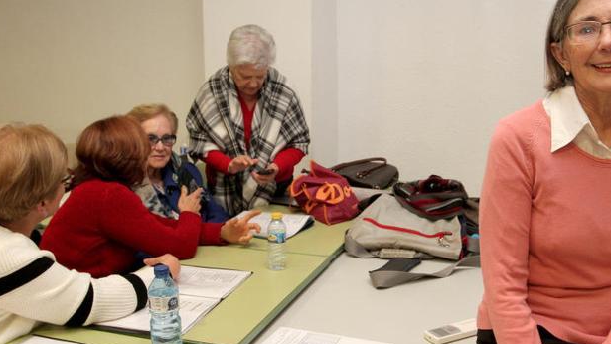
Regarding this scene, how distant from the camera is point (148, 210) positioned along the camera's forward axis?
7.27 ft

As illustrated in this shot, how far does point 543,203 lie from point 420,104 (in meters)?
2.37

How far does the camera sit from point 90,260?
1.97 m

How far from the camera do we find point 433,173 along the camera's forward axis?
12.1 feet

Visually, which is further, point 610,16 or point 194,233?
point 194,233

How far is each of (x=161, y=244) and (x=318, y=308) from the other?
583 millimetres

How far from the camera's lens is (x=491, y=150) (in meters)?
1.37

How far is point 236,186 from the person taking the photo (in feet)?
10.0

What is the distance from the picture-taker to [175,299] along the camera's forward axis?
59.1 inches

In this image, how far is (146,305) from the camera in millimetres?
1781

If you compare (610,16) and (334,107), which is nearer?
(610,16)

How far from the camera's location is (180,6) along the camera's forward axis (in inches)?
155

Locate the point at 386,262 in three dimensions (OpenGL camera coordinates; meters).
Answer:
(0.31, -0.34, -2.23)

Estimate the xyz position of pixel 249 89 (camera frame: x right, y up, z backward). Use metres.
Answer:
(-0.27, 0.40, -2.99)

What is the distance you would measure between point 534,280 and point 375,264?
919mm

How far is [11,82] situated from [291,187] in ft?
9.05

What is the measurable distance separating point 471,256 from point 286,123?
1.22m

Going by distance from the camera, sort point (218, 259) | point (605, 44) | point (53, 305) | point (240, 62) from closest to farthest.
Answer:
point (605, 44) < point (53, 305) < point (218, 259) < point (240, 62)

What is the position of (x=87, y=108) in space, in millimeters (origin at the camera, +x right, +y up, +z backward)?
(-1528, 441, -4362)

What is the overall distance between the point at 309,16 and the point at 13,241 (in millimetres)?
2242

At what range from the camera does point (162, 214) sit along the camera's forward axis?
245 cm

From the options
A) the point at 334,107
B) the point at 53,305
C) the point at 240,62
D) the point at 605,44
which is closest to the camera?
the point at 605,44
